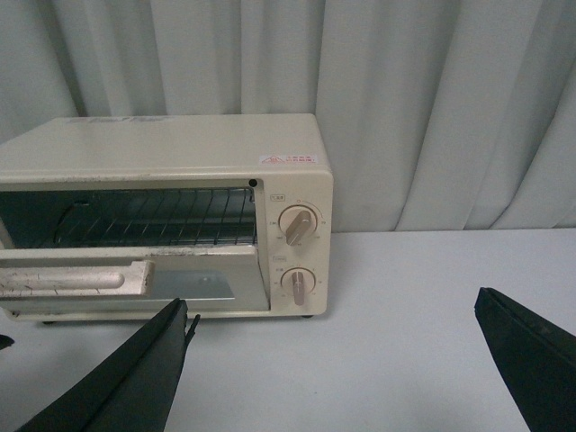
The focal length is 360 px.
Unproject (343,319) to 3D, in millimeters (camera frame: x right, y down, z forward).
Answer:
(67, 120, 436)

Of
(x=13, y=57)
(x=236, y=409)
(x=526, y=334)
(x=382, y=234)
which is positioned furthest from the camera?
(x=382, y=234)

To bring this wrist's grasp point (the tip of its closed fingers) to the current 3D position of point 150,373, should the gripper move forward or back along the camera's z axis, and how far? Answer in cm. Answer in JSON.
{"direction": "back", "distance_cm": 2.2}

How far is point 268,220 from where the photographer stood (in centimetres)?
33.6

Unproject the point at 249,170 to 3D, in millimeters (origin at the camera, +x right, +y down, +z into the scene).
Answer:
(-34, -44, 317)

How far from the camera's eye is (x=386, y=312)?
445mm

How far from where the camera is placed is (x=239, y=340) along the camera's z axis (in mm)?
409

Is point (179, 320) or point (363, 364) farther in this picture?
point (363, 364)

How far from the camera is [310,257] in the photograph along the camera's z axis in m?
0.362

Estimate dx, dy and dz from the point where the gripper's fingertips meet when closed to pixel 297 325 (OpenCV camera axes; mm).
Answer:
(3, 103, 328)

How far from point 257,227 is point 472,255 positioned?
37.4 centimetres

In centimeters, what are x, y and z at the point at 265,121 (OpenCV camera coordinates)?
(-2.8, -12.2, 44.5)

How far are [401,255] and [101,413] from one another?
527 millimetres

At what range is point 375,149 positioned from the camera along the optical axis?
0.511 m

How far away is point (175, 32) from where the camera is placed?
42.0cm

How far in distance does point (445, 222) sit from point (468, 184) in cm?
8.0

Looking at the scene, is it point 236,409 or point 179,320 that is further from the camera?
point 236,409

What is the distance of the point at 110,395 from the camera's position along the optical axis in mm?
65

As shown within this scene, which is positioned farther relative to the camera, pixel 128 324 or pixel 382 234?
pixel 382 234

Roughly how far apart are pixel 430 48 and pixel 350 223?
0.900ft

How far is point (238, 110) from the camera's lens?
1.599ft

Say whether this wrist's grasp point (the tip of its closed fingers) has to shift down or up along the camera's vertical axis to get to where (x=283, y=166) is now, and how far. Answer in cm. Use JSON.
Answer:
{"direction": "up", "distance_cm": 7.0}

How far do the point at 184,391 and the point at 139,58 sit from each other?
39.7cm

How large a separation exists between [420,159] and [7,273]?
0.488 meters

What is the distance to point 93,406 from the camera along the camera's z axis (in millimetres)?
63

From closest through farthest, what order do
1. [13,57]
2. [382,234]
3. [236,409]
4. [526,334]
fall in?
1. [526,334]
2. [236,409]
3. [13,57]
4. [382,234]

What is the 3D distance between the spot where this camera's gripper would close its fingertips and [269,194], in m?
0.229
